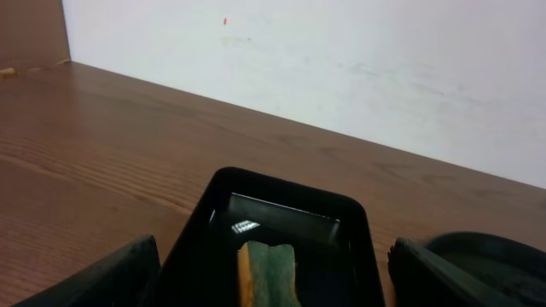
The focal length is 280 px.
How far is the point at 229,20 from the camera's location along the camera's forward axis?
515 millimetres

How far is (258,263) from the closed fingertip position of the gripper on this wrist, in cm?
16.9

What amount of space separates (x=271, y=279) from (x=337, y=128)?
41.4 cm

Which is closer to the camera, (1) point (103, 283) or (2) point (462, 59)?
(1) point (103, 283)

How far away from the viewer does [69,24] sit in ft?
1.83

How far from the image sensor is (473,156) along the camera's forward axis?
589 millimetres

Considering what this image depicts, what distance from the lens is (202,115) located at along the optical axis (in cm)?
53.5

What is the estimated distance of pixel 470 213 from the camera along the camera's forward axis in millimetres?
453

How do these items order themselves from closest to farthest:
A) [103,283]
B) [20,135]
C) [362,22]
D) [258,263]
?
1. [103,283]
2. [258,263]
3. [20,135]
4. [362,22]

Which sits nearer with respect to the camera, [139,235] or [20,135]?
[139,235]

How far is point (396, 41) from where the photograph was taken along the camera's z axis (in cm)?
49.8

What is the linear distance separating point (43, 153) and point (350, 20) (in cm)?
51.1

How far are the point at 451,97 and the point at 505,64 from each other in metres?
0.10

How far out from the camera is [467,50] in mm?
491

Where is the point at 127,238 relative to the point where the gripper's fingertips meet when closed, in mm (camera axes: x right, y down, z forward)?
(-147, 50, 180)

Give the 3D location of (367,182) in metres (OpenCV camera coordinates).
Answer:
(0.153, 0.046, 0.461)

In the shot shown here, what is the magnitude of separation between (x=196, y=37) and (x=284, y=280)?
0.48 meters

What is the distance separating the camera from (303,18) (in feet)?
1.64

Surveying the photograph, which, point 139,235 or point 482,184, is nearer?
point 139,235

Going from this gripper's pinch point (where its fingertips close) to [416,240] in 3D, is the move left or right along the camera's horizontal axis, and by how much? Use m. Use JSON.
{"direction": "right", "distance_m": 0.190}

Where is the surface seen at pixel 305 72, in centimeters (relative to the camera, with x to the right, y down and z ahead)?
(6.0, -16.2, 54.5)

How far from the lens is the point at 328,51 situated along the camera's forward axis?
521mm

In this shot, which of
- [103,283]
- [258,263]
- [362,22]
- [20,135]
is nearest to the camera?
[103,283]

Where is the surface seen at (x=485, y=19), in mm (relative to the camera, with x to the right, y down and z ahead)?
(356, -230, 465)

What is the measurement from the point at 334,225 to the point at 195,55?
16.80 inches

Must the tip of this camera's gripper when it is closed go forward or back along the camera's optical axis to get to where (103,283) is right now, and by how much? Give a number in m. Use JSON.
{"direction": "back", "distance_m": 0.029}

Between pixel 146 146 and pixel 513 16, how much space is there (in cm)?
63.1
